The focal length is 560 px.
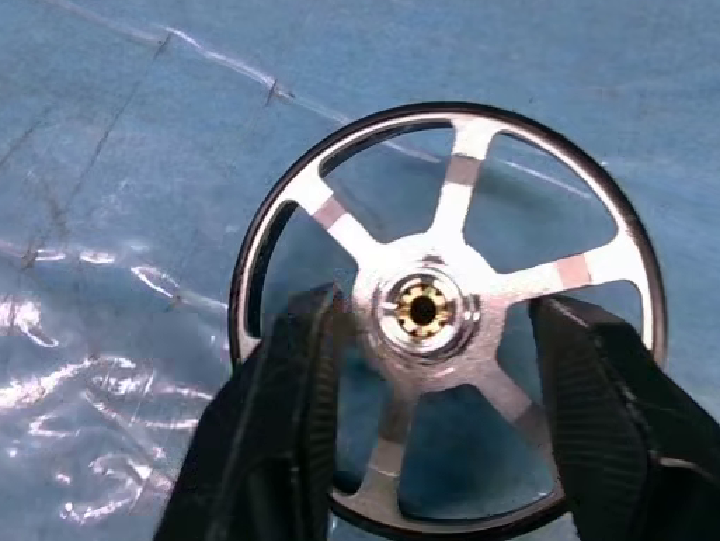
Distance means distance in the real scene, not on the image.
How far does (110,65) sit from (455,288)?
12.1cm

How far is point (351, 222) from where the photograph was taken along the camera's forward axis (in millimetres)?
100

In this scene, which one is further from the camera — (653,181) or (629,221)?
(653,181)

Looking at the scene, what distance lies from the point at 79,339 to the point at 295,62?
90mm

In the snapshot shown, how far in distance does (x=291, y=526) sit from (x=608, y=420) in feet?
0.13

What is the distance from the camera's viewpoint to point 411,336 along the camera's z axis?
9.6cm

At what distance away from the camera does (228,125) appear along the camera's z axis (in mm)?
145

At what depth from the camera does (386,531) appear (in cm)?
9.8

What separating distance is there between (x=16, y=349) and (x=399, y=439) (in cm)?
9.3

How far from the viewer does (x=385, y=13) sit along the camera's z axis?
156mm

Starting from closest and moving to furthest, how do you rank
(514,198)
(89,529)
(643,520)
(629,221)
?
(643,520)
(629,221)
(89,529)
(514,198)

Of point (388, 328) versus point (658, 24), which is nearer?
point (388, 328)

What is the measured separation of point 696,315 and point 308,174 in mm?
94

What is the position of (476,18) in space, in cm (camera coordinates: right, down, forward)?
(3.3, -7.2, 15.4)

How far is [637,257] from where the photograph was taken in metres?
0.09

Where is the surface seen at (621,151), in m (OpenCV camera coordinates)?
(0.067, -0.031, 0.139)

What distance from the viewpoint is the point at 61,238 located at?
0.14 metres

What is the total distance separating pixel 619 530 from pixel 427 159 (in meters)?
0.10

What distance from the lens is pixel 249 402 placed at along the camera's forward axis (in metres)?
0.07

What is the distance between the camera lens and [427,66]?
149 mm

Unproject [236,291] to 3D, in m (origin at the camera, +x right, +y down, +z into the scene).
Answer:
(-0.022, 0.004, 0.100)

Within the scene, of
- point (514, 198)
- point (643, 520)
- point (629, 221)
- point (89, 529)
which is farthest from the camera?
point (514, 198)
